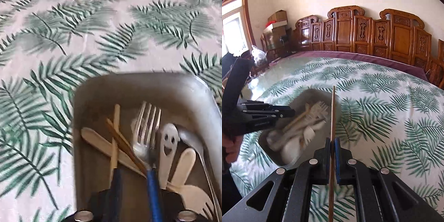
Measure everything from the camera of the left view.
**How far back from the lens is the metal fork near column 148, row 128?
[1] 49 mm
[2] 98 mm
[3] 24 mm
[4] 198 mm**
[4] 198 mm

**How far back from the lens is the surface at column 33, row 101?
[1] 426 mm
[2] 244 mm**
[2] 244 mm

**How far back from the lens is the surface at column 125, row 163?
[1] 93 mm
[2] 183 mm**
[2] 183 mm

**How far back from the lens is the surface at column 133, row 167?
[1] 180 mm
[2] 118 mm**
[1] 180 mm

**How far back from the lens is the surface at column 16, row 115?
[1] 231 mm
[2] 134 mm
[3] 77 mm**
[1] 231 mm

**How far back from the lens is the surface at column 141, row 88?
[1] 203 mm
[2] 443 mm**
[1] 203 mm

